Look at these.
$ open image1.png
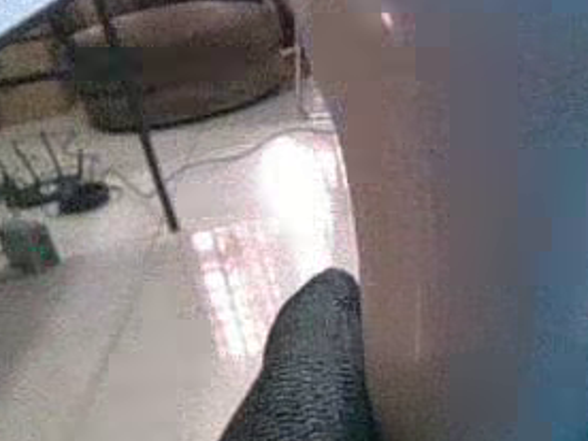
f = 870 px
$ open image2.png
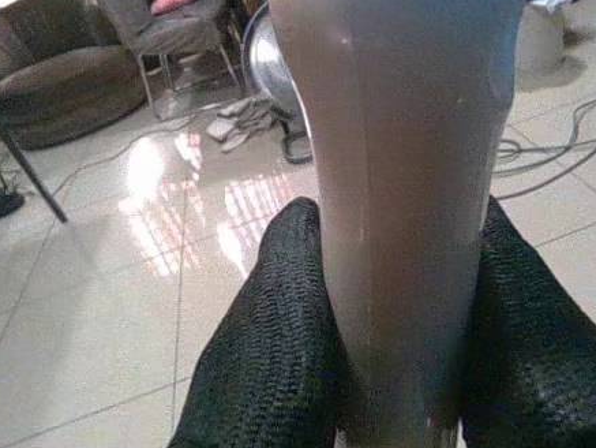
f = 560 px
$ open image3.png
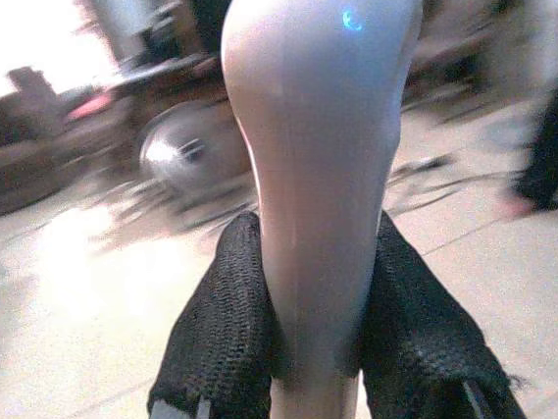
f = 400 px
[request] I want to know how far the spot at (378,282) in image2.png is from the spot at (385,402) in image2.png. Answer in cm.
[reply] 1.9 cm
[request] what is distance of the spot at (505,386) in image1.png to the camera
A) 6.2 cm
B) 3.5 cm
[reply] A
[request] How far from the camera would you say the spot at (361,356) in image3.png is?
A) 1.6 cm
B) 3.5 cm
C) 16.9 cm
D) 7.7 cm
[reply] D
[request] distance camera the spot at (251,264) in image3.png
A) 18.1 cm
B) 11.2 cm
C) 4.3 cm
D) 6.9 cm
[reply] D
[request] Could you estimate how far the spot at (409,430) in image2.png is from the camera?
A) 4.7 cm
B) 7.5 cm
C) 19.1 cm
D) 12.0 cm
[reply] B
